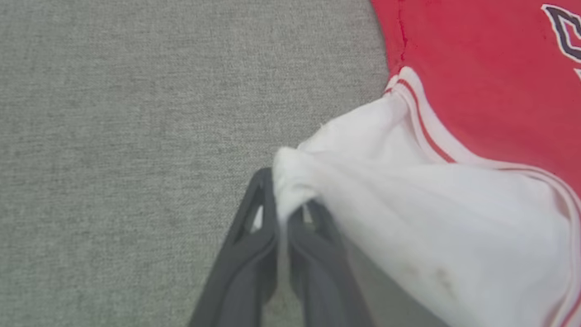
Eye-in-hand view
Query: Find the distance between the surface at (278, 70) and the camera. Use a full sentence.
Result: Seen from the camera, the surface at (278, 70) lies at a depth of 19.2cm.
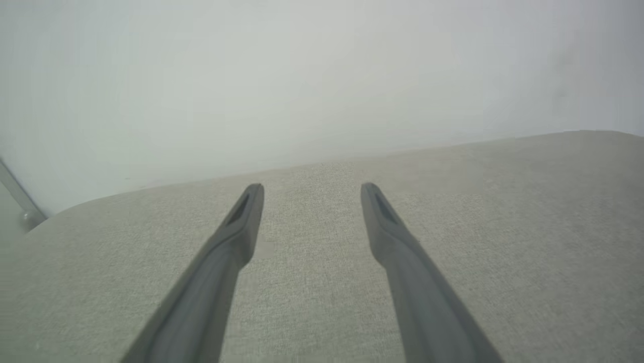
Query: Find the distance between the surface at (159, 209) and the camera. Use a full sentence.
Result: Seen from the camera, the surface at (159, 209) lies at a depth of 34.1cm.
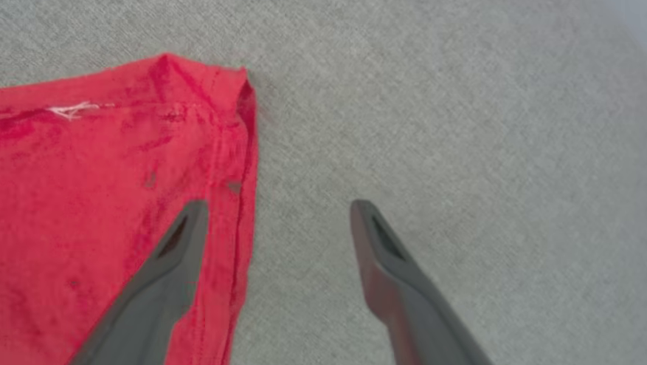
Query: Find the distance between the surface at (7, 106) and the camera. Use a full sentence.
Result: Seen from the camera, the surface at (7, 106) lies at a depth of 13.9cm.
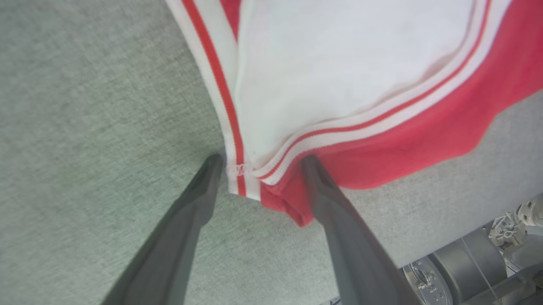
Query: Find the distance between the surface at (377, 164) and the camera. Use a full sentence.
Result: Seen from the camera, the surface at (377, 164) lies at a depth of 10.2cm.
